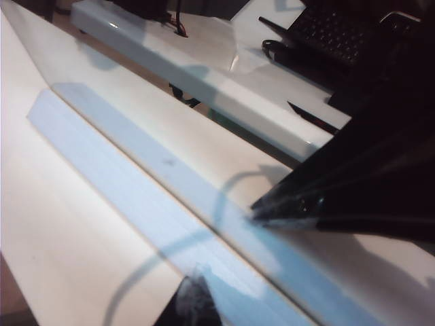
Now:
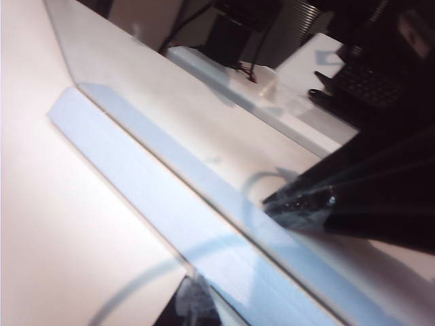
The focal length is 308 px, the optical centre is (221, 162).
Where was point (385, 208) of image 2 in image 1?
on the gripper
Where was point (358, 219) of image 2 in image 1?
on the gripper
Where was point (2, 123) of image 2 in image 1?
out of view
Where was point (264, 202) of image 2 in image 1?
moved
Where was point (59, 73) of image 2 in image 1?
out of view
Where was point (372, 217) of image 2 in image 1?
on the gripper
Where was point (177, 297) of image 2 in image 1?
on the gripper
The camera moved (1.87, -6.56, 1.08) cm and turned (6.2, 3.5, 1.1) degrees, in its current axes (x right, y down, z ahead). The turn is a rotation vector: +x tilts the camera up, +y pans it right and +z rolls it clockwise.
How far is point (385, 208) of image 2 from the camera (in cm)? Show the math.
In image 1: it moves with the camera, so can't triangulate
Depth ≈ 8.0 cm
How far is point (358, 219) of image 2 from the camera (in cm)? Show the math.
In image 1: it moves with the camera, so can't triangulate
Depth ≈ 8.7 cm
